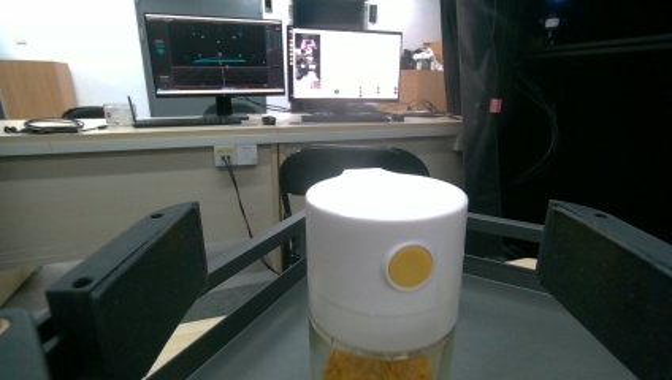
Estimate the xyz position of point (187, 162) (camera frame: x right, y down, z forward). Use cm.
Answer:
(-59.4, -11.5, 138.3)

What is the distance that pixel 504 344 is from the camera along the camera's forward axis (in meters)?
0.242

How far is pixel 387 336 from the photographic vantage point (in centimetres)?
11.6

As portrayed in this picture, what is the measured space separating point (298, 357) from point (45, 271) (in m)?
2.014

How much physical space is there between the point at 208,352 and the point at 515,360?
0.682ft

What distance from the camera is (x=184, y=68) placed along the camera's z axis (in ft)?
5.260

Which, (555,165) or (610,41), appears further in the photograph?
(555,165)

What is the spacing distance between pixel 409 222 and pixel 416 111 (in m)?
1.992

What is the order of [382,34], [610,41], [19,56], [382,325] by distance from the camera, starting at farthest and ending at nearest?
[19,56], [382,34], [610,41], [382,325]

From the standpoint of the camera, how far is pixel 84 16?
3.108 m

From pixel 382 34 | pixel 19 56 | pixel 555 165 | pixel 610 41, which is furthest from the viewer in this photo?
pixel 19 56

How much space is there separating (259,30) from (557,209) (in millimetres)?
1816

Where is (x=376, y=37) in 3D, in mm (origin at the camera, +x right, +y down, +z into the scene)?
(210, -792, 1769)

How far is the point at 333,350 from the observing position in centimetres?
12.5

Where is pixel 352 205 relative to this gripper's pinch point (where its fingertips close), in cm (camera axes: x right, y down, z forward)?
(-0.4, -0.3, 0.3)

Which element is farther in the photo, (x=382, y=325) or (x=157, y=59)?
(x=157, y=59)

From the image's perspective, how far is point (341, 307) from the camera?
11.8 cm

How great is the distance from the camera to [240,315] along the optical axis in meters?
0.259

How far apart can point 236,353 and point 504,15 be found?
149.4 cm

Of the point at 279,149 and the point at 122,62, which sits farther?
the point at 122,62

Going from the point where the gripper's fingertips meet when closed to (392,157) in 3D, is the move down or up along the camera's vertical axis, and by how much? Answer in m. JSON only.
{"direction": "up", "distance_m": 0.103}

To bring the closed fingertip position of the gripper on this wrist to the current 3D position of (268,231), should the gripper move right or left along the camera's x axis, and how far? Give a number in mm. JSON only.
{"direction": "left", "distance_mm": 63}

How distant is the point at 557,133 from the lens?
1.348 metres

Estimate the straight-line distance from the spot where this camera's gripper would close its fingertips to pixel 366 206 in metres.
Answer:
0.003

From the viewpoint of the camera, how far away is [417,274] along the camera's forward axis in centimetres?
11.2

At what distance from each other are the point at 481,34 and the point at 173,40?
52.34 inches

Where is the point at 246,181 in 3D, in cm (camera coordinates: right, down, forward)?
(-38.3, -4.1, 148.5)
